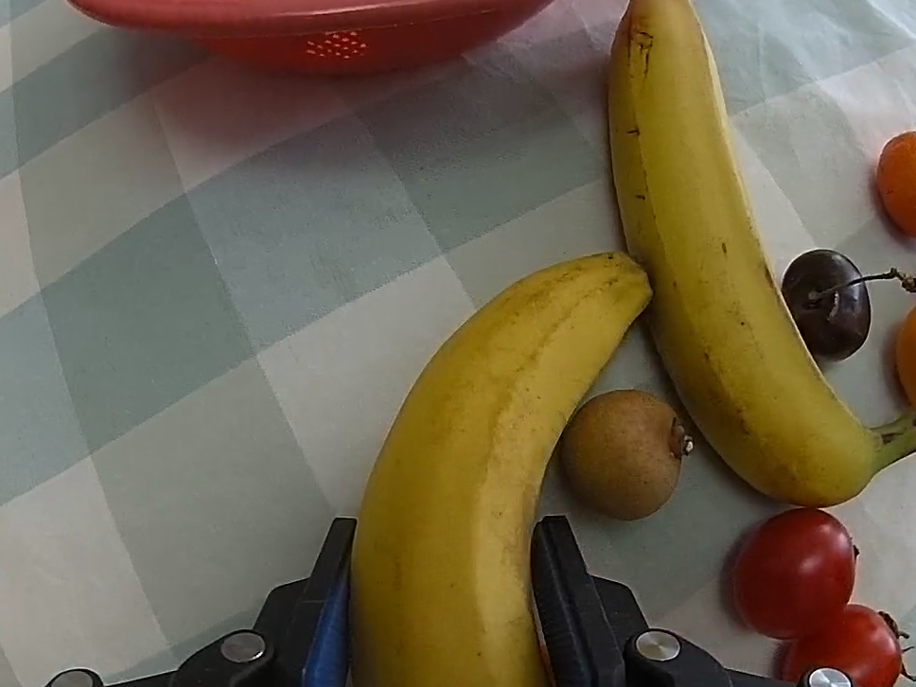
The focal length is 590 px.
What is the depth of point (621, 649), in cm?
7.8
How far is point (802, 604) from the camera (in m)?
0.114
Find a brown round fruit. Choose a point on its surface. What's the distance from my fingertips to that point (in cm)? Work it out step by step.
Where the fingertips would meet: at (447, 540), depth ≈ 13.1 cm
Brown round fruit: at (619, 453), depth ≈ 12.2 cm
Forward = object depth − fingertip depth = 12.2 − 13.1 = -0.9 cm
Right of the fingertips ≈ 3.7 cm
Down from the fingertips ≈ -2.1 cm
Total distance = √(forward² + right² + down²) = √((-0.9)² + 3.7² + (-2.1)²) = 4.3 cm
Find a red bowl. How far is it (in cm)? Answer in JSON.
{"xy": [316, 46], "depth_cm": 13.4}
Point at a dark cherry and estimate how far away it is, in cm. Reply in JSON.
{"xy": [827, 316], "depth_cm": 13.2}
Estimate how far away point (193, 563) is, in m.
0.134
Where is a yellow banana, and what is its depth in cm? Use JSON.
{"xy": [467, 463], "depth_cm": 10.4}
